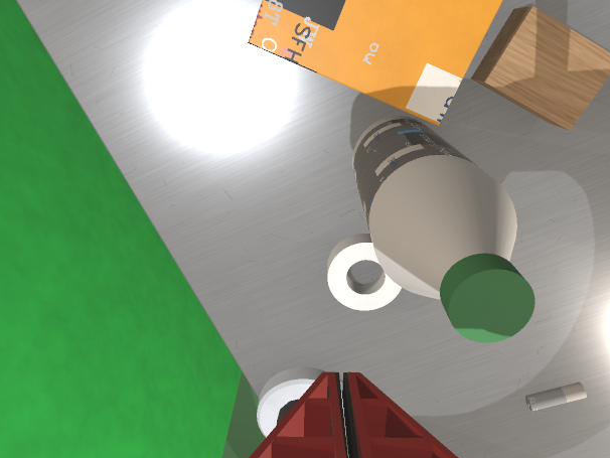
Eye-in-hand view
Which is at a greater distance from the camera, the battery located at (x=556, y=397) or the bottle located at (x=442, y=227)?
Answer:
the battery
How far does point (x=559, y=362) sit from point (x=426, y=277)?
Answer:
32.0 cm
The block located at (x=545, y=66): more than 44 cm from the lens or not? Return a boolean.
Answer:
false
